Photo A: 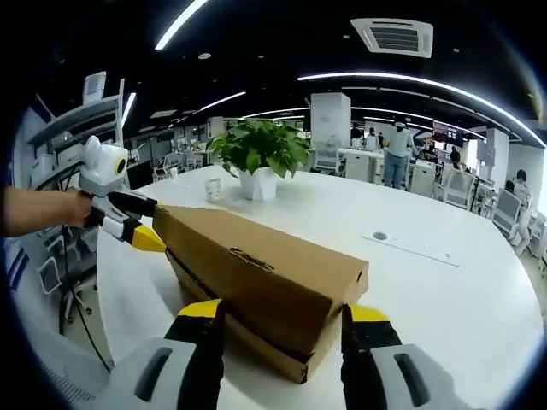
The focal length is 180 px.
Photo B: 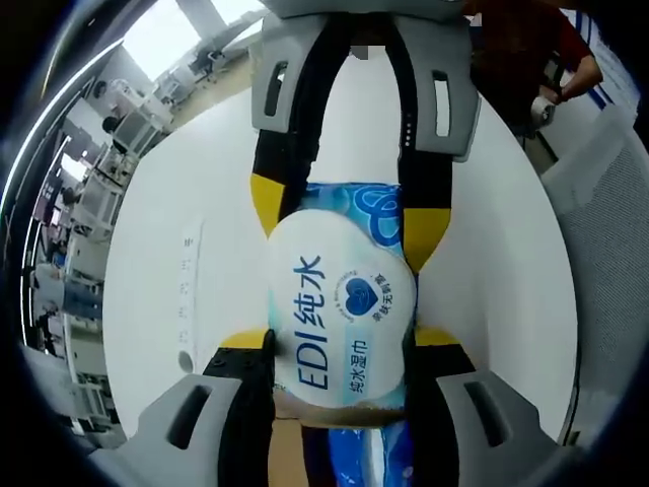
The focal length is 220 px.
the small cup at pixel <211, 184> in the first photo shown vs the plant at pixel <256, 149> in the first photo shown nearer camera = plant
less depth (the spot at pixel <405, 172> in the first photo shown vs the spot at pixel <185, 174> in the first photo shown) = spot at pixel <185, 174> in the first photo shown
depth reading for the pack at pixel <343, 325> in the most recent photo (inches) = 4
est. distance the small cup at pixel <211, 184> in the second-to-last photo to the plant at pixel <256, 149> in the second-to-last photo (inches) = 10
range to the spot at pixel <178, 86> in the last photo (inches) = 99
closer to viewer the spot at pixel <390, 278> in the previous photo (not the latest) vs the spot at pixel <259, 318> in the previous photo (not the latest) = spot at pixel <259, 318> in the previous photo (not the latest)
